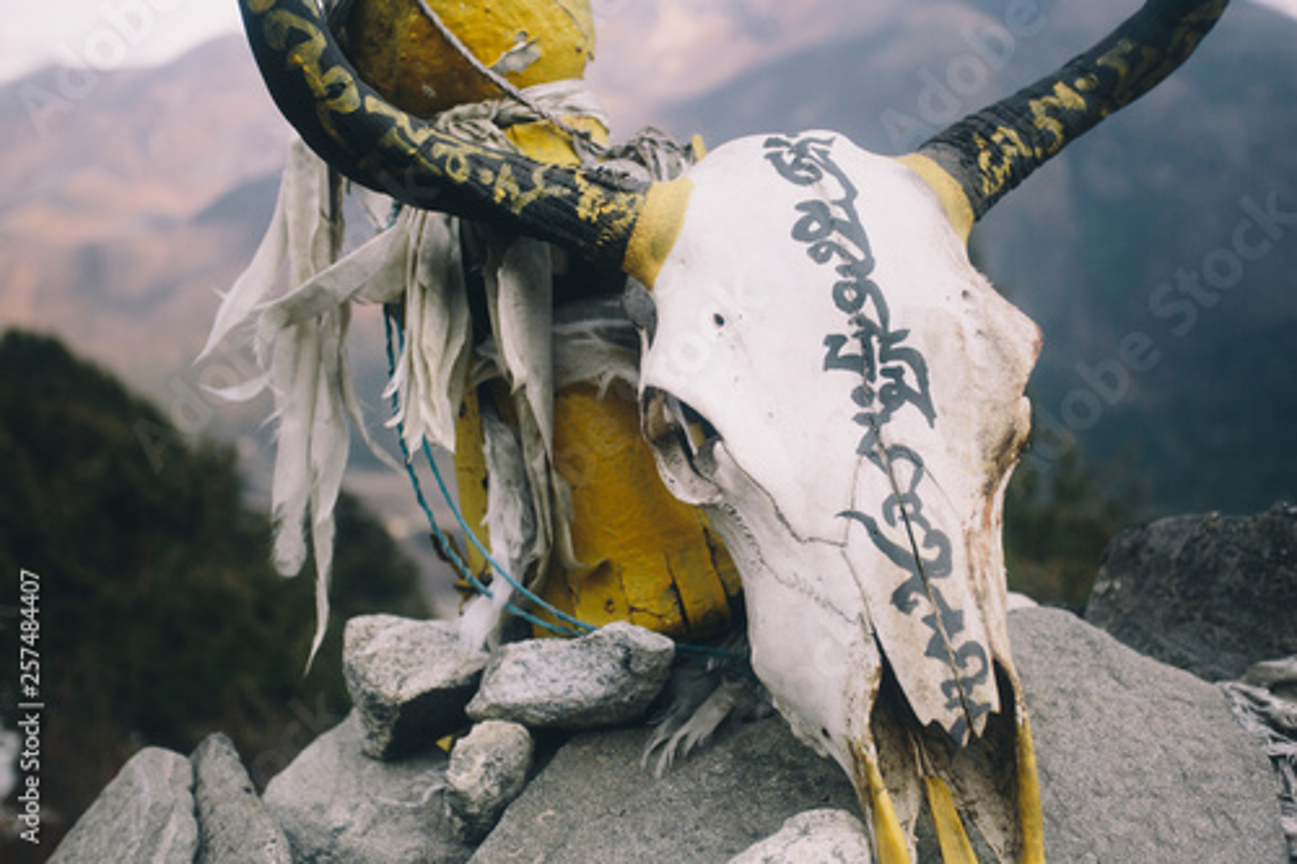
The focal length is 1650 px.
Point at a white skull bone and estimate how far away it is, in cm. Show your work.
Pixel: (844, 429)
Edge pixels: (782, 138), (927, 725)
Apparent span = sqrt((927 - 782)^2 + (725 - 138)^2) = 605 px
Actual span ≈ 37.5 cm
Depth = focal length * actual span / apparent span = 1650 * 37.5 / 605 = 102.3 cm
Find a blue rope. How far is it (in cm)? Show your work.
Pixel: (486, 553)
Edge pixels: (385, 323), (748, 673)
Apparent span = sqrt((748 - 385)^2 + (673 - 323)^2) = 504 px
Actual span ≈ 38.4 cm
Depth = focal length * actual span / apparent span = 1650 * 38.4 / 504 = 125.7 cm
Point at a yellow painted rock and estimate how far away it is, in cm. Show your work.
Pixel: (616, 525)
Edge pixels: (473, 398), (719, 631)
Apparent span = sqrt((719 - 473)^2 + (631 - 398)^2) = 339 px
Actual span ≈ 25.3 cm
Depth = focal length * actual span / apparent span = 1650 * 25.3 / 339 = 123.1 cm
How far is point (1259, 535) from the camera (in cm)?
132.8
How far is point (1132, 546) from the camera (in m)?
1.470
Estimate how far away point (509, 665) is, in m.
1.188
